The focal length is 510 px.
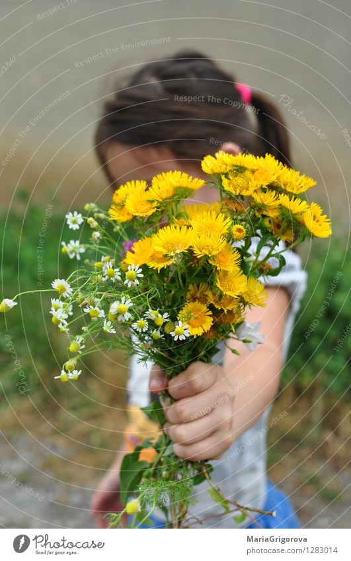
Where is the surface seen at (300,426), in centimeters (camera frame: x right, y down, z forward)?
(33, 39, 135)

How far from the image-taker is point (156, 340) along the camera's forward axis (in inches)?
16.1

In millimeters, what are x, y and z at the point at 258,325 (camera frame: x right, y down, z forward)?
(73, 39, 446)

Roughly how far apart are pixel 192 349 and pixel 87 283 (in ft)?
0.34

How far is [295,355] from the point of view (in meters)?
1.38

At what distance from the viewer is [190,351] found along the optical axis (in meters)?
0.42

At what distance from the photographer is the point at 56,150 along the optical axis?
1.25 metres

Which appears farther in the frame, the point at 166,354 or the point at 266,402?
the point at 266,402

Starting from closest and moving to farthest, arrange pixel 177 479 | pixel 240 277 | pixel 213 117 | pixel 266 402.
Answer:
pixel 240 277 < pixel 177 479 < pixel 266 402 < pixel 213 117

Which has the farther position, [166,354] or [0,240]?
[0,240]

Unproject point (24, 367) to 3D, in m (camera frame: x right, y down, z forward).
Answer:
(-0.42, 0.24, 1.43)

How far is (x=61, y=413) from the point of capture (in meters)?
1.42

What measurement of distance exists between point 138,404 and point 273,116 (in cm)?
46

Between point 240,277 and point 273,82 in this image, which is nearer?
point 240,277

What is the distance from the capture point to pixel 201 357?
0.43 m

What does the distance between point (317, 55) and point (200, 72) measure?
755 millimetres

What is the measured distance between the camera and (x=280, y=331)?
667 millimetres

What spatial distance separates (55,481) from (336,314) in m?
0.85

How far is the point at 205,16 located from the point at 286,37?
26 centimetres

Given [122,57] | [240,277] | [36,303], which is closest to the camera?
[240,277]

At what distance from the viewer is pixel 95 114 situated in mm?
894

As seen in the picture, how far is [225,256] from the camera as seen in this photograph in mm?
358

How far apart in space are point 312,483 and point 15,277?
1.00 metres
